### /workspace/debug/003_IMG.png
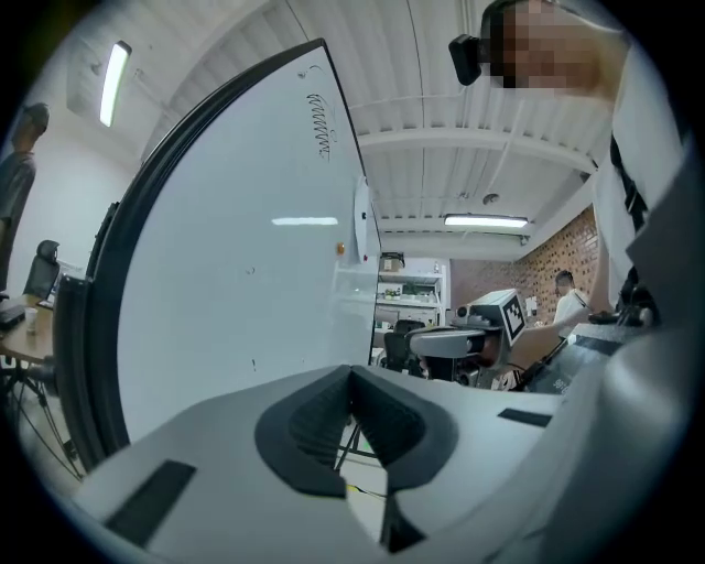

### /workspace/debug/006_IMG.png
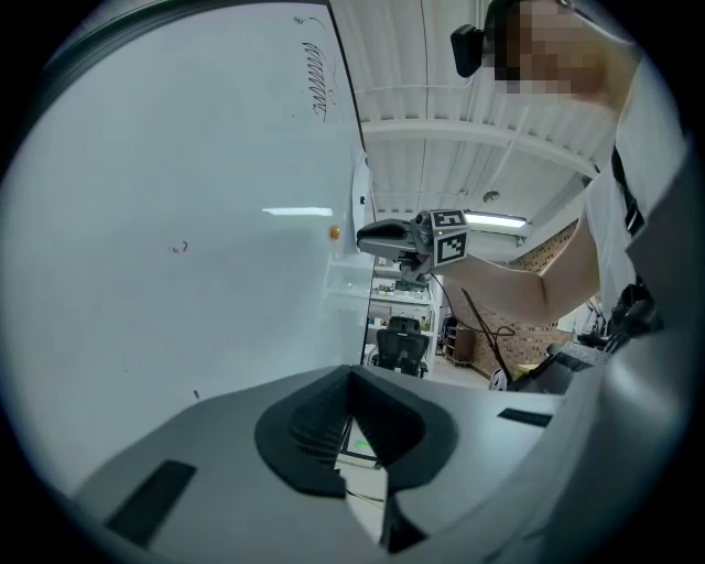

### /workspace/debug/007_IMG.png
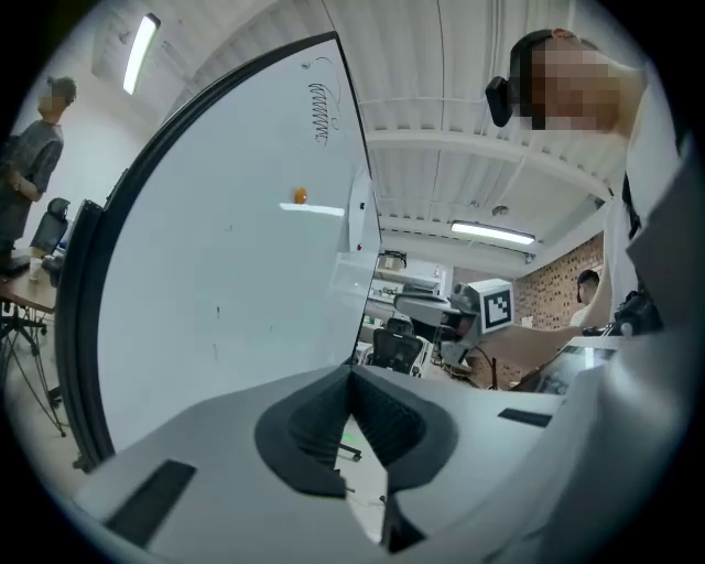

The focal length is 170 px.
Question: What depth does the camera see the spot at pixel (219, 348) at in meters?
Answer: 0.20

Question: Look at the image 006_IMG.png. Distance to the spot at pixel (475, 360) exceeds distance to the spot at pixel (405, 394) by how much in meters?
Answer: 3.67

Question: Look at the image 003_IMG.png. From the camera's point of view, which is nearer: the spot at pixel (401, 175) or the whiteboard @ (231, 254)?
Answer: whiteboard @ (231, 254)

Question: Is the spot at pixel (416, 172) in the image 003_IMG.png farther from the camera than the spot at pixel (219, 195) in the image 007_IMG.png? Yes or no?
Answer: yes

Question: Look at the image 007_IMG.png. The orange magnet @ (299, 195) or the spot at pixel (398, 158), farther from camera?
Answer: spot at pixel (398, 158)

